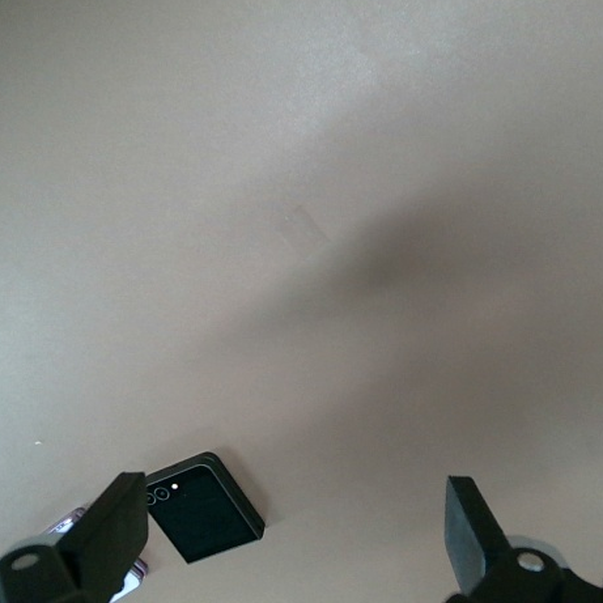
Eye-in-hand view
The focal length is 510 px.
[INFO] the small squarish black phone distance from fingertips: 26.7 centimetres
